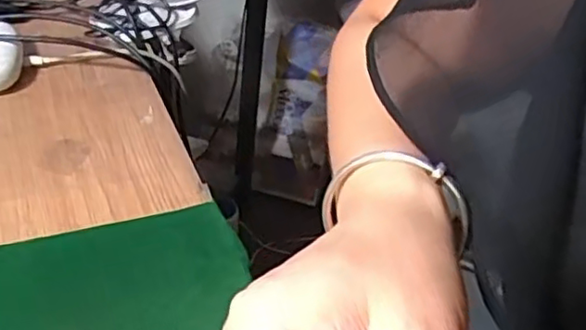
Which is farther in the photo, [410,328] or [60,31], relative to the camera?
[60,31]

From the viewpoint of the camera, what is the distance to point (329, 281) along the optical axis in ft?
0.586

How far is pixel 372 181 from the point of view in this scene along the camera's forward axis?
0.233 m

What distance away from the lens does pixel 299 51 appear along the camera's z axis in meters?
1.387

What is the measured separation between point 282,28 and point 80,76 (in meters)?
0.897

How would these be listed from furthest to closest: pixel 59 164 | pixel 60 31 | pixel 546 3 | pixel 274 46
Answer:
pixel 274 46, pixel 60 31, pixel 59 164, pixel 546 3

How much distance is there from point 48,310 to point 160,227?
85 mm

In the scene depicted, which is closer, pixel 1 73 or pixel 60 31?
pixel 1 73

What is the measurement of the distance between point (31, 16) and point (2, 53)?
0.324 ft

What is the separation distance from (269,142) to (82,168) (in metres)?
1.094

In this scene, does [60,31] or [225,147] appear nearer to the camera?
[60,31]

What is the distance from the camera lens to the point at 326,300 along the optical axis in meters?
0.174

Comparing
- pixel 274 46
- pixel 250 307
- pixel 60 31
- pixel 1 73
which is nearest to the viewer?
pixel 250 307

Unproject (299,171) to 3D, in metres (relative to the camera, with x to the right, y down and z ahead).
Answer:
(0.011, 0.013, 1.500)

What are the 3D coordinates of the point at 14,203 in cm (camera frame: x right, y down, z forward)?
(-17.9, 2.5, 39.3)

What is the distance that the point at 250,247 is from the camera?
137.6cm

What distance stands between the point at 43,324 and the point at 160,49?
332mm

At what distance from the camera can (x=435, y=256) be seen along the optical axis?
0.631ft

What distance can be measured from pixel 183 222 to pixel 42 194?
0.316ft

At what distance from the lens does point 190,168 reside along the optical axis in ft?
1.429

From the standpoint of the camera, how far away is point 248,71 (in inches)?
47.56

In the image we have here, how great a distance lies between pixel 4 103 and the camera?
48.3 cm

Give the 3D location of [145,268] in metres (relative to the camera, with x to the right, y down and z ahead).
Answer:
(-0.087, 0.060, 0.368)
